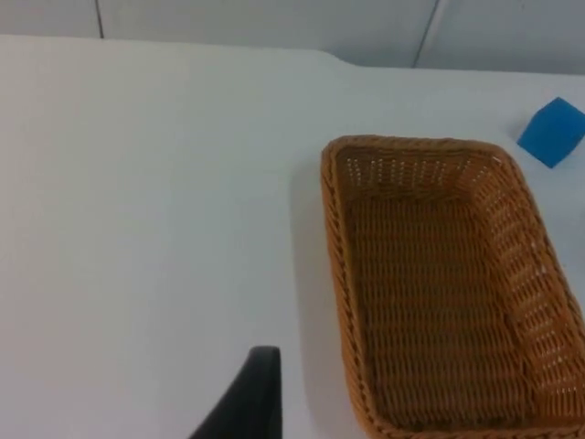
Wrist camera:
(1) Between the spot at pixel (459, 99) and the spot at pixel (275, 415), what's closest to the camera?
Solution: spot at pixel (275, 415)
(2) Checking: how far is the wicker basket at (439, 284) from my camera right now in cm? Leave out the unit.
Solution: 51.4
(3) Given 50 centimeters, is the spot at pixel (452, 113) nearer the camera than that? Yes or no?
Solution: no
(4) Let me know whether the spot at pixel (489, 282) is farther from the camera than 70 centimeters. Yes or no?
Solution: no
(5) Is the spot at pixel (324, 117) farther from the camera than the spot at pixel (500, 345), or is it the other way around?
Solution: spot at pixel (324, 117)
(6) Give me the depth of the spot at pixel (113, 128). Report lengths in cm. Leave out the unit.
Solution: 58.6
(7) dist the wicker basket at (439, 284) to the spot at pixel (113, 128) in cm? Leave out the unit.
Solution: 36.4
